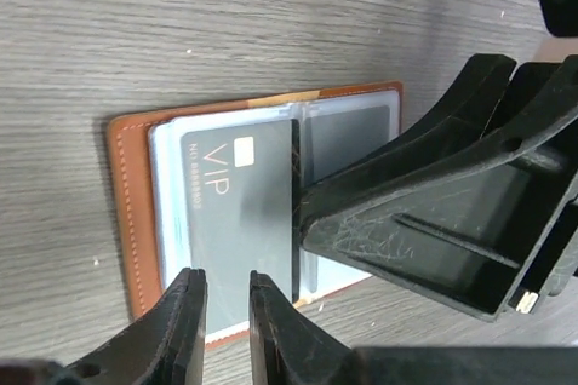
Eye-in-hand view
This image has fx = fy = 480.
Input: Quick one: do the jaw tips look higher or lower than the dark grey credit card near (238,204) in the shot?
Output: Lower.
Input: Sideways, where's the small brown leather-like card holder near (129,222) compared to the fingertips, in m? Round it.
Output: Left: 0.04m.
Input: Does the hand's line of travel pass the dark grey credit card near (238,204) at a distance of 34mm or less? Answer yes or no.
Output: Yes.
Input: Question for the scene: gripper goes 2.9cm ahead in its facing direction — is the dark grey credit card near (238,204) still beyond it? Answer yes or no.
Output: Yes.
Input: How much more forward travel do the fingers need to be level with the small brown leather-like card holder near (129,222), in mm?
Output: 30mm.
